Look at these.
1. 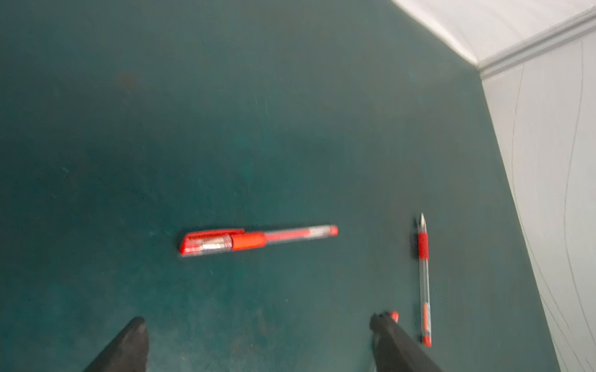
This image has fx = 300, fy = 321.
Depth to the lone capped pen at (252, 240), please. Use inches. It's 9.0 in away.
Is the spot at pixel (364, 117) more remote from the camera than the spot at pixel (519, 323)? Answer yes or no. No
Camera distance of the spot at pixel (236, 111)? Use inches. About 9.8 in from the camera.
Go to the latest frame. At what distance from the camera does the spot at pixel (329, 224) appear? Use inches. Approximately 11.6 in.
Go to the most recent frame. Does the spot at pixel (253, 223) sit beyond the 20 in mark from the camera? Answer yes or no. No
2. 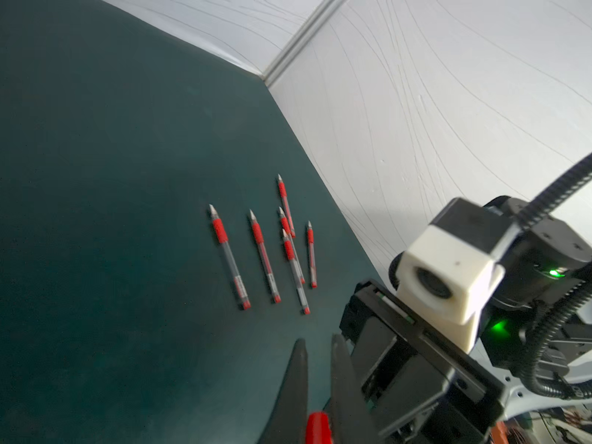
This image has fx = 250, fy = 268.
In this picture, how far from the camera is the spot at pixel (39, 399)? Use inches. Depth: 6.7 in.
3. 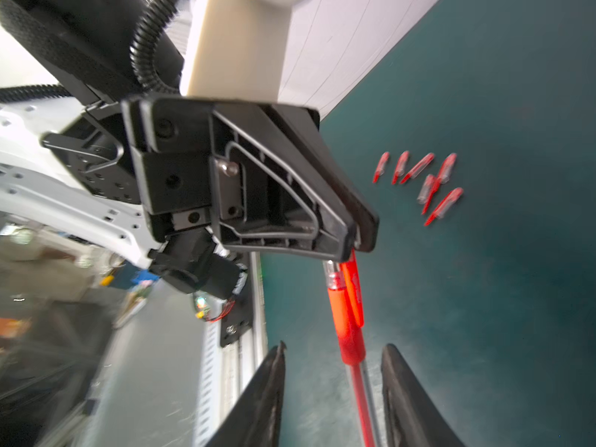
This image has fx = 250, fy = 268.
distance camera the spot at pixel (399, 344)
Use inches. The camera is 9.0 in from the spot at pixel (399, 344).
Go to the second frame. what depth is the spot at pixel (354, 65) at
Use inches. Approximately 25.1 in.
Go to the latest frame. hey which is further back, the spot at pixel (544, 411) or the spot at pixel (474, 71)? That would be the spot at pixel (474, 71).
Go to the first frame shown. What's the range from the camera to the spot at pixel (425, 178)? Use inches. It's 17.4 in away.
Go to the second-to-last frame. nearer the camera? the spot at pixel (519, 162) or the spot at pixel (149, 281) The spot at pixel (149, 281) is the nearer one.
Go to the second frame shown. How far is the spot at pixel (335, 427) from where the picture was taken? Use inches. Roughly 2.4 in from the viewpoint.
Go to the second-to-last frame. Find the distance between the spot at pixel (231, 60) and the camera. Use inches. 24.6 in, roughly.
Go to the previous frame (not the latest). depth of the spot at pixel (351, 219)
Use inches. Somewhere near 28.2 in.
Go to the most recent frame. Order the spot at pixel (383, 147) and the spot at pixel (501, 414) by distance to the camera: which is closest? The spot at pixel (501, 414) sits closer.
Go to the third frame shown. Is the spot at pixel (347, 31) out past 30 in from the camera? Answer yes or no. No
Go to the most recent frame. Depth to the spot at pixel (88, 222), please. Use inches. It's 14.4 in away.
